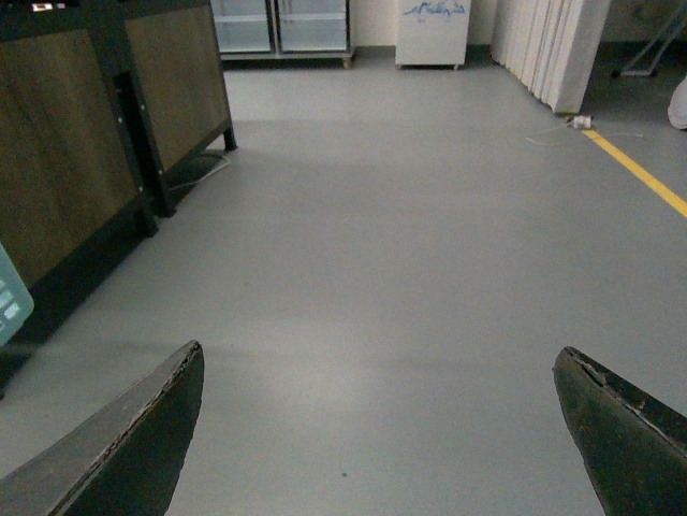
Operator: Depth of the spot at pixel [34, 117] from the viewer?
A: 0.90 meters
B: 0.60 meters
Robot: A
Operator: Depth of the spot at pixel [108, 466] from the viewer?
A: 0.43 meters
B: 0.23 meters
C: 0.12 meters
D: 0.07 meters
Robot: D
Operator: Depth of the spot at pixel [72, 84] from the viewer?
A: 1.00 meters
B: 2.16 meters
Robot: A
